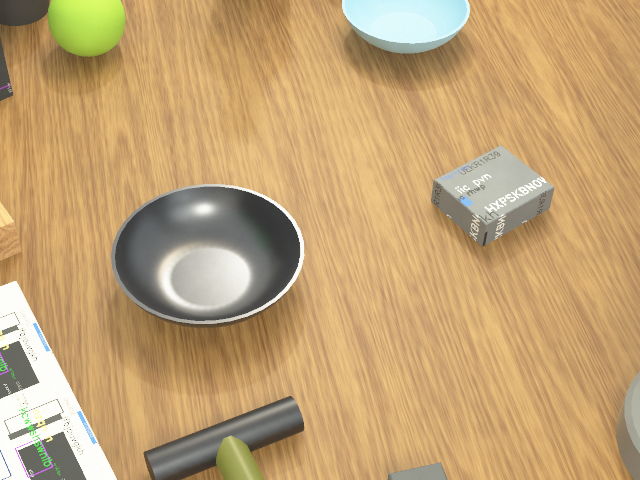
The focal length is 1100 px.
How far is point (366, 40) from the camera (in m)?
1.088
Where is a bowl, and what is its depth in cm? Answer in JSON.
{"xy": [207, 255], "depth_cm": 90.3}
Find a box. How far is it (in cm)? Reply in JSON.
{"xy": [492, 195], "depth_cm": 92.6}
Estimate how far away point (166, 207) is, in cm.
90.9
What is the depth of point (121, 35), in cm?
108.1
